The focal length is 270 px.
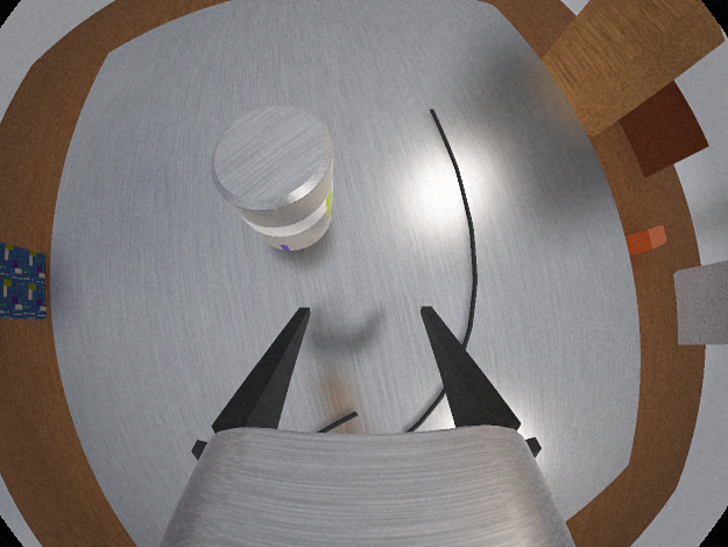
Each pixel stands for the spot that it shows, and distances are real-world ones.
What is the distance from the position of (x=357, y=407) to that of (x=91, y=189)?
0.425 metres

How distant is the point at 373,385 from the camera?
230 millimetres

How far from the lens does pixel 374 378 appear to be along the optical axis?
0.231 meters

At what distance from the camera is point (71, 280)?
19.9 centimetres

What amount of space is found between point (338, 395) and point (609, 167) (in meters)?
2.273

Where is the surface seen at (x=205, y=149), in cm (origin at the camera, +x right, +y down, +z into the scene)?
(-17.4, -13.6, 24.1)

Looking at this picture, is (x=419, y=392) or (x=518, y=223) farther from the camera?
(x=518, y=223)

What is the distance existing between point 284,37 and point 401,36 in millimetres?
173

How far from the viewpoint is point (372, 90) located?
273 millimetres

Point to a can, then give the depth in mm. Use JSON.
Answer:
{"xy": [277, 174], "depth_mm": 133}

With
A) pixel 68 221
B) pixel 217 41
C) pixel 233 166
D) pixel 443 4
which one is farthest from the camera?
pixel 443 4

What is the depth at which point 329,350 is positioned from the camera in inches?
9.07

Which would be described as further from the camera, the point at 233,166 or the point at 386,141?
the point at 386,141

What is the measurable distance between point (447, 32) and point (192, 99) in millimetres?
411

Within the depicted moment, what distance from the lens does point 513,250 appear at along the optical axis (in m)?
0.265

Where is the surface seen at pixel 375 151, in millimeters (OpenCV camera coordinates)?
(12, -127, 261)

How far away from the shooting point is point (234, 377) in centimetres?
21.7

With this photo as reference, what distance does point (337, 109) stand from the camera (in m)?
0.264
